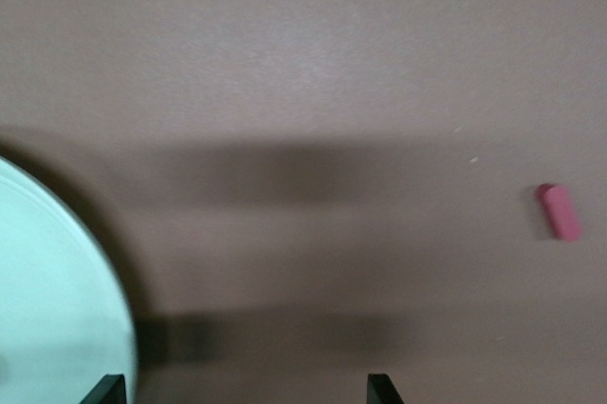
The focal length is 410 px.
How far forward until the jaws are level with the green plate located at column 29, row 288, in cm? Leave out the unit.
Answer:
3.4
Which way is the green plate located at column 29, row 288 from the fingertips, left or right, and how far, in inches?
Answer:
4.2 left
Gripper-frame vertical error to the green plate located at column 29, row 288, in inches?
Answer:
1.2 up
